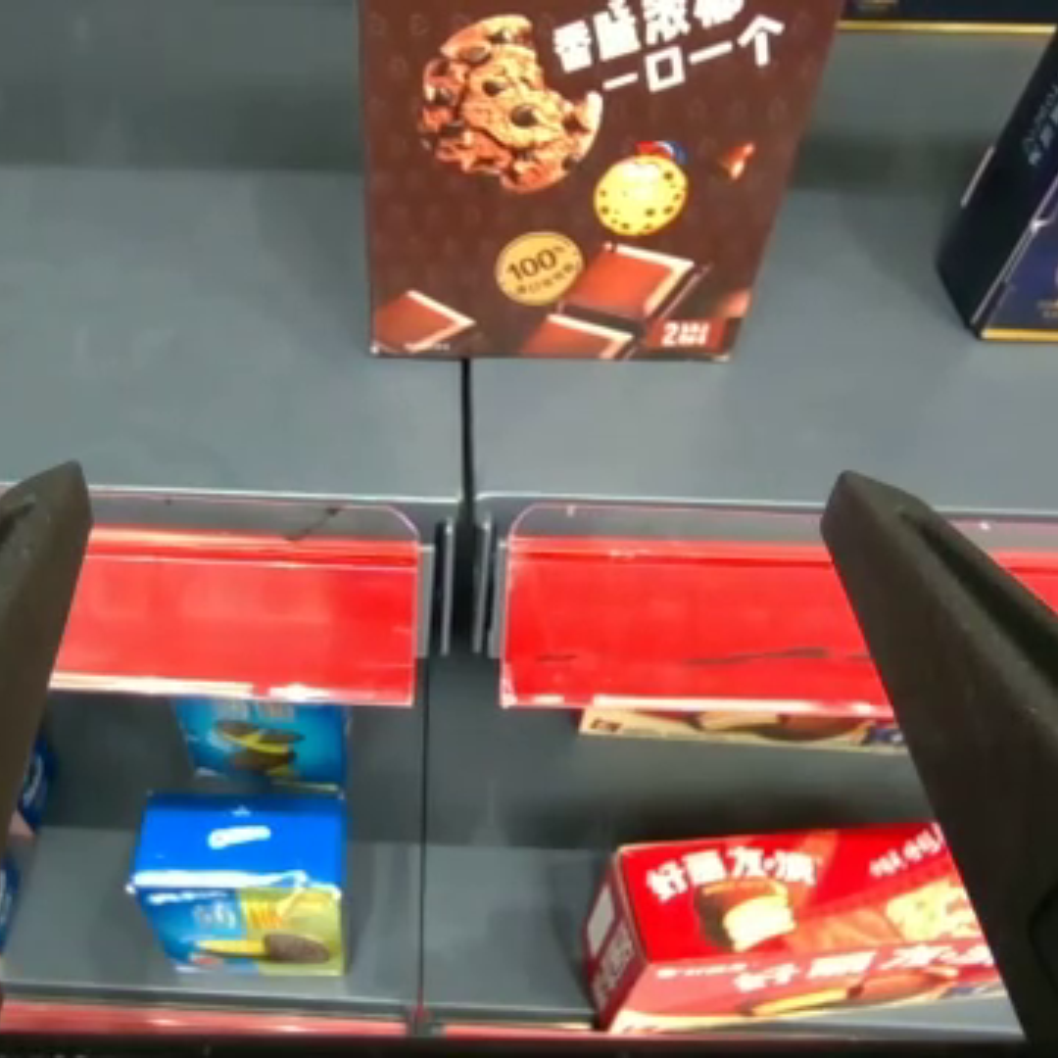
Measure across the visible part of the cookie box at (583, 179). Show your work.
Real span ≈ 9.3 cm
Opposite edges: (365, 179), (789, 179)
Apparent span = 789 - 365 = 424 px
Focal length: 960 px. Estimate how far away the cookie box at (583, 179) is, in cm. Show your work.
Depth = focal length · real span / apparent span = 960 · 9.3 / 424 = 21.1 cm
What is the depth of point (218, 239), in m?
0.282
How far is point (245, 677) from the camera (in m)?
0.231
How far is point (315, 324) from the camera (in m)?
0.258
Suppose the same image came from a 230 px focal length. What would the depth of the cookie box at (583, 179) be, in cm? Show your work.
Depth = focal length · real span / apparent span = 230 · 9.3 / 424 = 5.0 cm
